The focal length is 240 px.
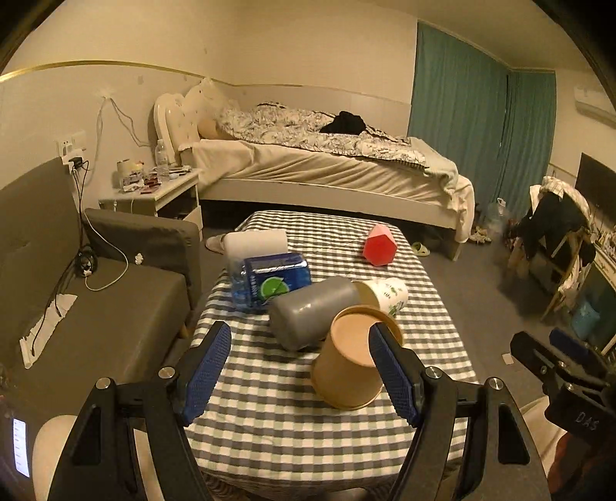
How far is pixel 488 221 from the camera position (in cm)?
200.9

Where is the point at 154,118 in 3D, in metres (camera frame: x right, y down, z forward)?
(-0.850, -0.858, 1.003)

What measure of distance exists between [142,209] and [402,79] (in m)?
2.916

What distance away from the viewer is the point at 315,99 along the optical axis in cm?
221.9

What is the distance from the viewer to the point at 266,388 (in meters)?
0.237

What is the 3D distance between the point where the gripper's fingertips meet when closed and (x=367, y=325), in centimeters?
12.0

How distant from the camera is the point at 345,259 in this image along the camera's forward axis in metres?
0.467

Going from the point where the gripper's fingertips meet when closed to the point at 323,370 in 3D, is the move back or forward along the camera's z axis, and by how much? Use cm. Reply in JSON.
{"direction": "forward", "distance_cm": 8.7}

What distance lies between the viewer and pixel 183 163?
129.1cm

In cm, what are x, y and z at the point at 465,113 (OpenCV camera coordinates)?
(216.1, -196.0, 202.3)

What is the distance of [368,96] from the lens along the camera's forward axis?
2.131 metres

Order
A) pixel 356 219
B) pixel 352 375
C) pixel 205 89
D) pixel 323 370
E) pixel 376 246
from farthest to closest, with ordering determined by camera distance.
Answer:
pixel 205 89 → pixel 356 219 → pixel 376 246 → pixel 323 370 → pixel 352 375

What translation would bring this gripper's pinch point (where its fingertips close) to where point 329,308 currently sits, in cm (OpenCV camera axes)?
(3.6, 1.6, 14.0)

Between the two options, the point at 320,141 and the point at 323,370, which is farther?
the point at 320,141

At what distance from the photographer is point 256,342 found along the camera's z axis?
0.949 ft

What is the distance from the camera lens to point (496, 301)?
3.822ft

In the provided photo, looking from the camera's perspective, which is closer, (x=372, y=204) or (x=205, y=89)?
(x=372, y=204)

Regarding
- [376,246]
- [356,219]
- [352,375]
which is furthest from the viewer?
[356,219]

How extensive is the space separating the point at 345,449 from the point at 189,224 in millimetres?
730

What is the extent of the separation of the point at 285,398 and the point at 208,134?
5.741ft

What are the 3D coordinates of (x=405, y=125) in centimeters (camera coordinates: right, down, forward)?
(126.9, -166.3, 227.2)

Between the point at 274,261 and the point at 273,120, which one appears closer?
the point at 274,261

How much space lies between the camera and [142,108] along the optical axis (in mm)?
925

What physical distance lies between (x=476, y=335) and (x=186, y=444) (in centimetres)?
134.4

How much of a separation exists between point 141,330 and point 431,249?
6.018ft

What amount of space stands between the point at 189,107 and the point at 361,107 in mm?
1887

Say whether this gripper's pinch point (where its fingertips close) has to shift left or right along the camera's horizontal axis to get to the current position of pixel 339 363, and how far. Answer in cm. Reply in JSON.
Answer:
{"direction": "right", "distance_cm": 3.6}
